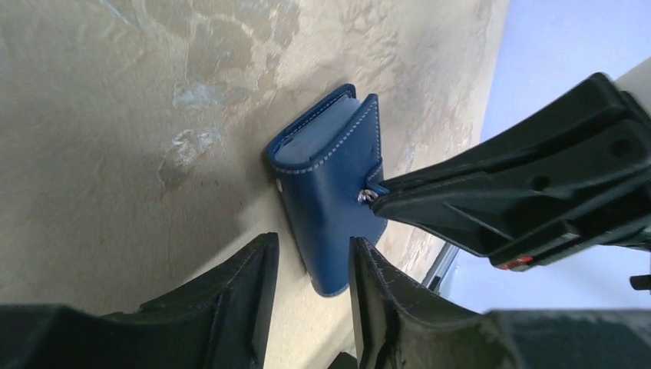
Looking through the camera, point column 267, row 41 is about 13.5 cm away.
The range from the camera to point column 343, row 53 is 18.1 cm.
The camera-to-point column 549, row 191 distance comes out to 15.6 cm.
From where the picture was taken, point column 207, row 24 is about 11.1 cm away.
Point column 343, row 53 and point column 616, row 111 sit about 13.3 cm from each other.
